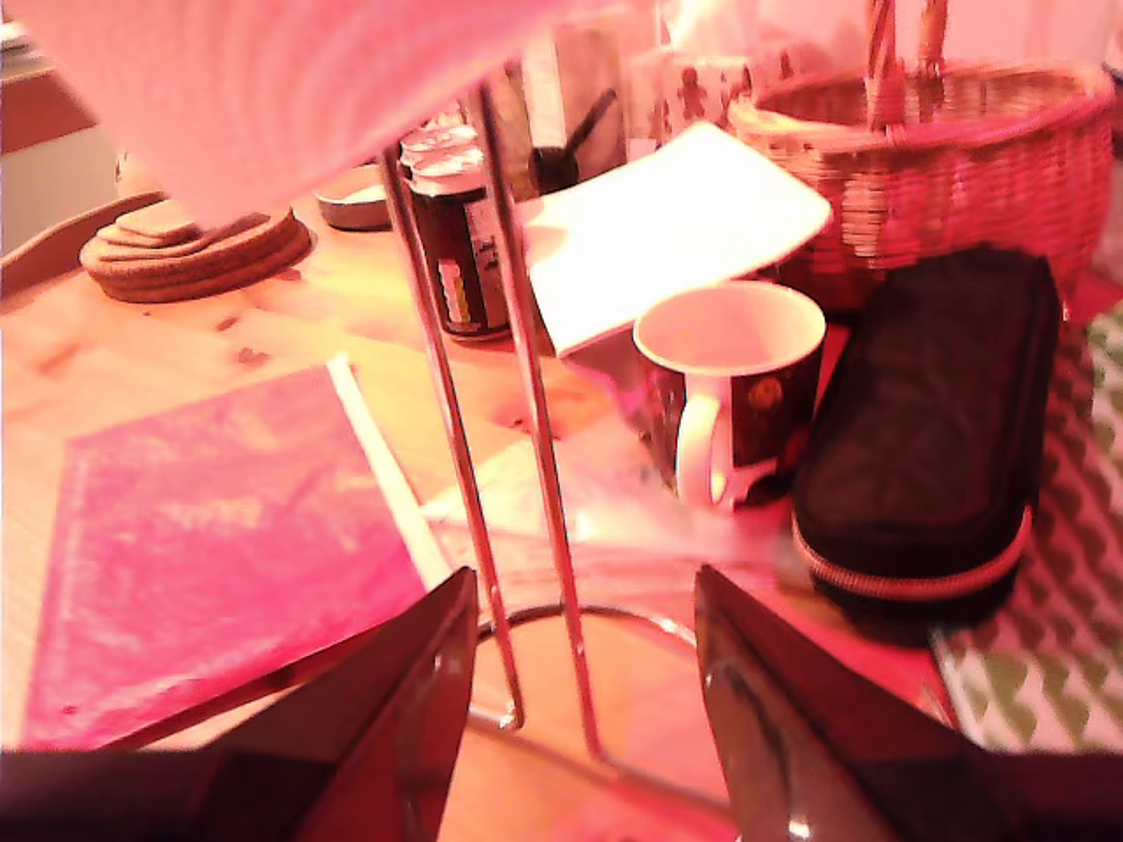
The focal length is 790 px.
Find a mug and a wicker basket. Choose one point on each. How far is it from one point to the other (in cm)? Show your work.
Mug: at (730, 351), depth ≈ 37.0 cm
Wicker basket: at (937, 158), depth ≈ 40.8 cm
Difference in the image plane ≈ 15.2 cm
Depth difference = 40.8 - 37.0 = 3.8 cm
Distance = √(difference in the image plane² + depth difference²) = √(15.2² + 3.8²) = 15.7 cm
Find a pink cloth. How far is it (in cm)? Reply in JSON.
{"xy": [248, 100], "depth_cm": 9.7}
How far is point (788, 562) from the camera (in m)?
0.33
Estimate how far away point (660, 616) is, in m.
0.31
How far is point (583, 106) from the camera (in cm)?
66.3
